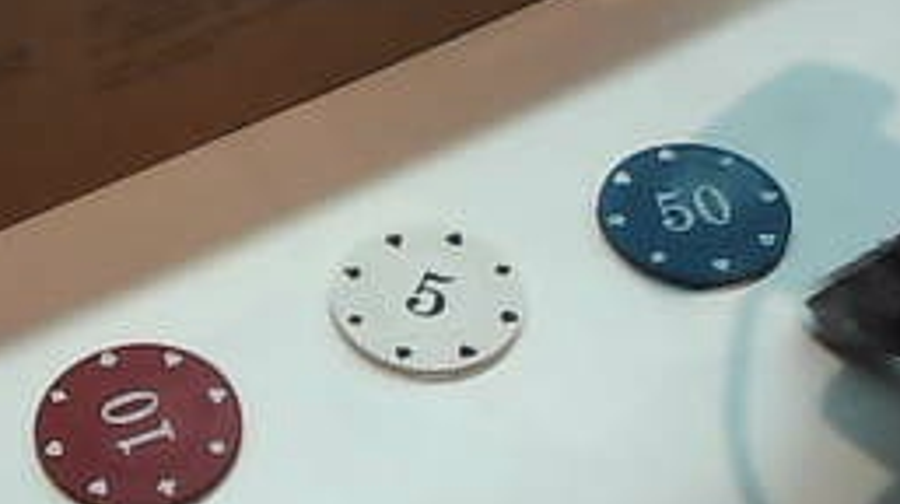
Operator: How wide is the white chip at (425, 299), so I know how far to open the claw? Answer in a sentence.
Robot: The width of the white chip at (425, 299) is 3.7 centimetres.
Operator: In this image, is the blue chip at (698, 218) narrower than 2 centimetres?
Robot: No
